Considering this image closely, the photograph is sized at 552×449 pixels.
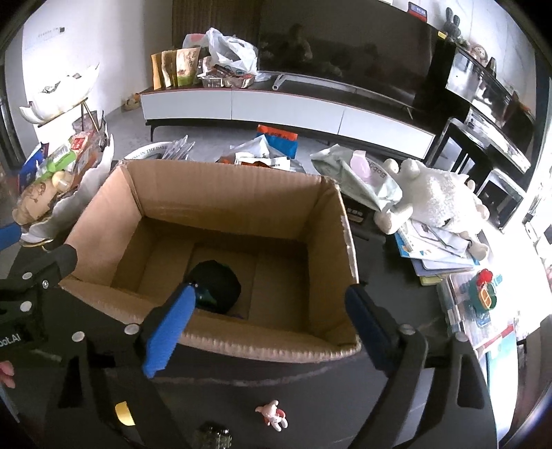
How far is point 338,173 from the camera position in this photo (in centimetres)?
30.4

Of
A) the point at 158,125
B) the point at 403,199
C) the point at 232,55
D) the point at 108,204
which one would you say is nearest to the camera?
the point at 108,204

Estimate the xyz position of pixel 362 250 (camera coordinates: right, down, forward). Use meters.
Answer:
(0.135, 0.037, 0.290)

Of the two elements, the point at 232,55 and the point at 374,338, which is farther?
the point at 232,55

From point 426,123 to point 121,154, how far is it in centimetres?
221.4

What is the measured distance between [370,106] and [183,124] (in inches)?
47.28

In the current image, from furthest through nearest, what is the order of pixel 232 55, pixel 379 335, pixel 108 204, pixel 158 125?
1. pixel 158 125
2. pixel 232 55
3. pixel 108 204
4. pixel 379 335

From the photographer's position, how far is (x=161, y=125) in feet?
3.991

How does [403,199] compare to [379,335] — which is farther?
[403,199]

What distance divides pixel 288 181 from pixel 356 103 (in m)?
1.223

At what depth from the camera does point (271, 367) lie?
0.681 ft

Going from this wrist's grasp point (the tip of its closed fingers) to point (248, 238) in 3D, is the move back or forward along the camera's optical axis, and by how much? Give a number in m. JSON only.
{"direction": "forward", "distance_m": 0.099}

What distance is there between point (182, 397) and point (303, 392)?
142mm

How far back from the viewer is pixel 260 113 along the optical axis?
111.3cm

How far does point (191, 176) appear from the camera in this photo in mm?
193

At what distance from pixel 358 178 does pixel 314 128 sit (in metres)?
0.997

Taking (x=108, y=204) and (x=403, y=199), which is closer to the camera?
(x=108, y=204)

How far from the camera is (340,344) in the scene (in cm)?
10.9

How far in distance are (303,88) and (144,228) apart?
125.4cm

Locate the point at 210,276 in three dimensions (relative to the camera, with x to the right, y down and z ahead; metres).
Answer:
(-0.063, 0.054, 0.212)

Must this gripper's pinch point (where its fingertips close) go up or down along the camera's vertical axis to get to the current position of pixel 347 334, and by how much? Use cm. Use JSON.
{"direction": "down", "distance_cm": 3.0}

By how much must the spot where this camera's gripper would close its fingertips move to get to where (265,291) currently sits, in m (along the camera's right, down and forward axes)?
(-0.007, 0.046, 0.127)

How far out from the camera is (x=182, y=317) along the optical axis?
88mm

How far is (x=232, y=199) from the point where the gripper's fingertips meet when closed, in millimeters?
104

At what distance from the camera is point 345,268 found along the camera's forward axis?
139 mm

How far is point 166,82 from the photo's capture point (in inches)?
40.56

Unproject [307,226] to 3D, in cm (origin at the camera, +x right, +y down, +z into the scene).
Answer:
(3.8, 0.2, 21.5)
